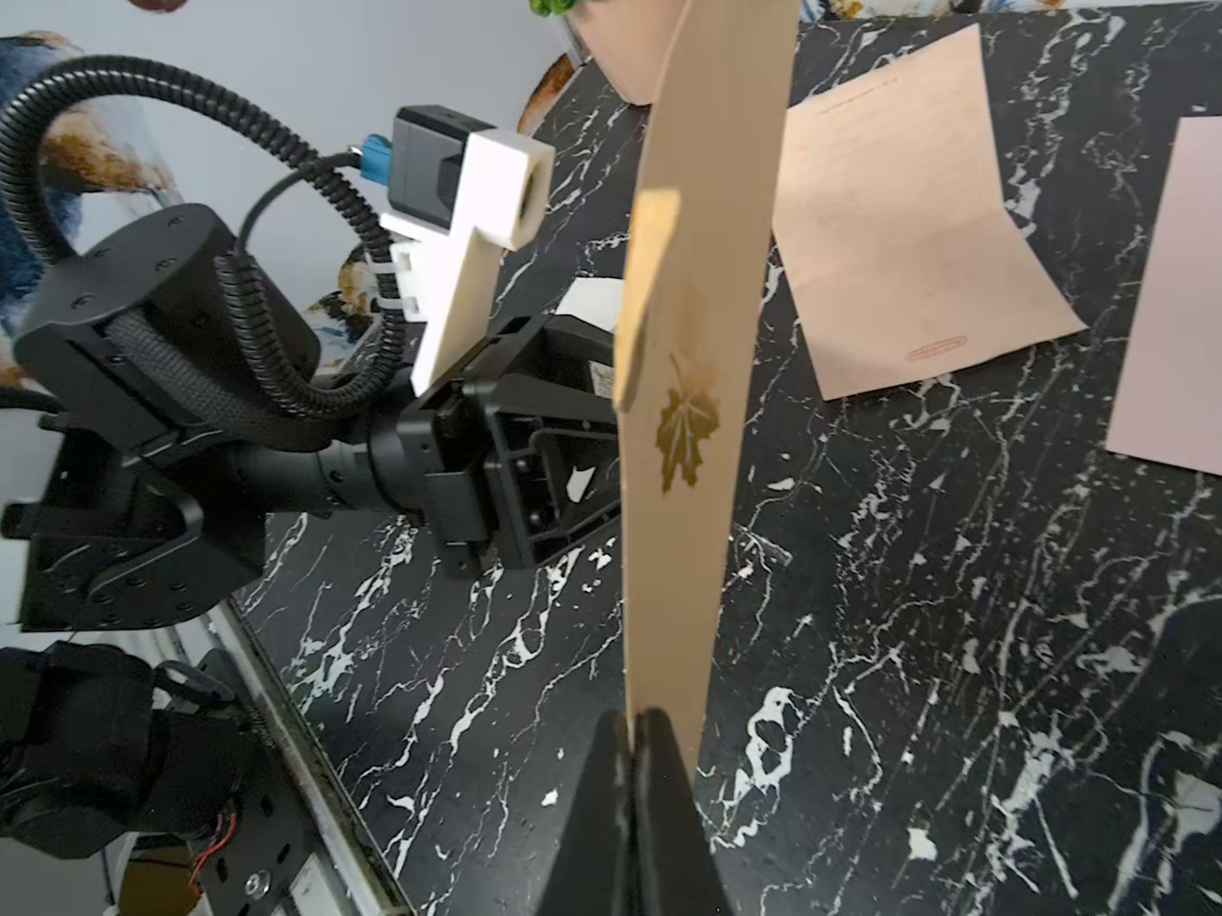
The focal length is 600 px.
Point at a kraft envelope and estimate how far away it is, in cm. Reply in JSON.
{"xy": [921, 283], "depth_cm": 38.2}
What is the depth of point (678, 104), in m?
0.079
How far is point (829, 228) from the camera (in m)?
0.400
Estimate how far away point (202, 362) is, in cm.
18.3
